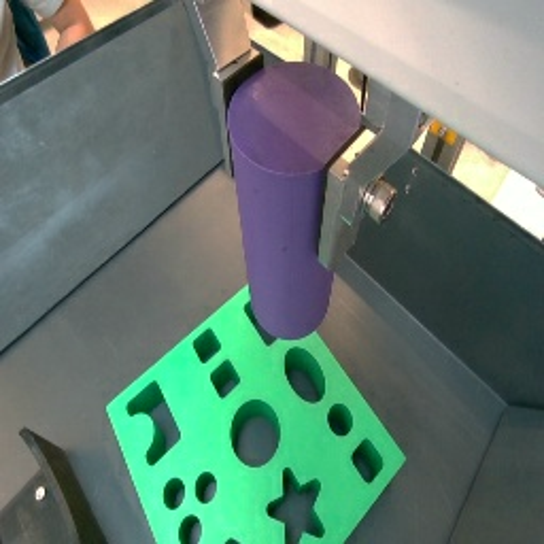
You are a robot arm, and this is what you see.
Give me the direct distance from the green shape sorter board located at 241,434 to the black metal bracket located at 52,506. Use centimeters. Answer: 21.5 centimetres.
